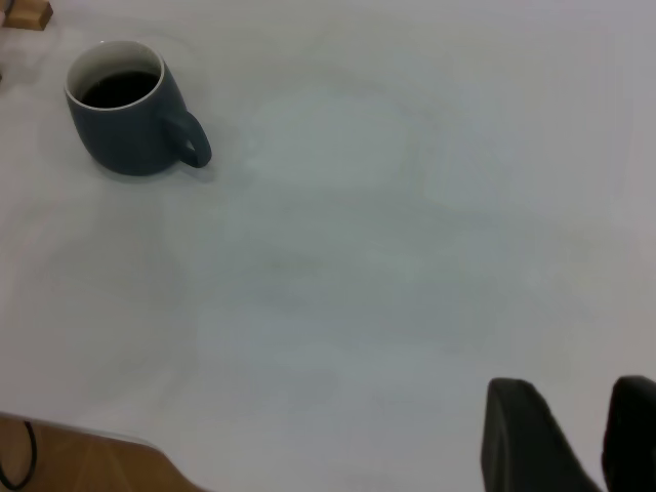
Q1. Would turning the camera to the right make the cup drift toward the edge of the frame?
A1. yes

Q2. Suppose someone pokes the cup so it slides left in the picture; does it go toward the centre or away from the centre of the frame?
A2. away from the centre

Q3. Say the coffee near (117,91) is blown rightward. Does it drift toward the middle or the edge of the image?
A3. the middle

